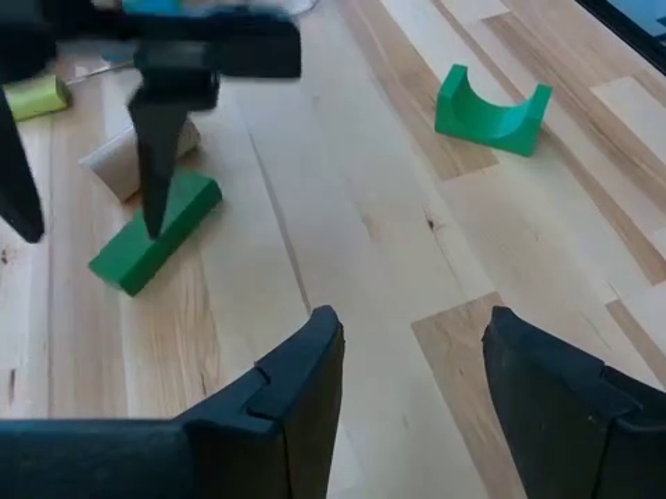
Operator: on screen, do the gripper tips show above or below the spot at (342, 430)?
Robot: above
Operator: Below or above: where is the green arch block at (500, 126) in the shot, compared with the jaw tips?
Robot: above
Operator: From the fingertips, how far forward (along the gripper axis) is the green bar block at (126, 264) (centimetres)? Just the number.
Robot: 10.8
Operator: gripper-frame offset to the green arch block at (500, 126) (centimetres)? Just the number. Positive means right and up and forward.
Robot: [+6.6, +3.5, +18.0]
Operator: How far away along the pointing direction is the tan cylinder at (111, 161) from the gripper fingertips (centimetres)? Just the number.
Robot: 14.6
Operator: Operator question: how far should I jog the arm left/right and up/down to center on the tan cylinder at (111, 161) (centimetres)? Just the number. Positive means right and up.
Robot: [-15.0, +2.0]
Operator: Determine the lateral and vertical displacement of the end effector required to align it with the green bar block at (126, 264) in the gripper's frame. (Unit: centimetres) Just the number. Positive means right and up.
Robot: [-13.0, -2.4]
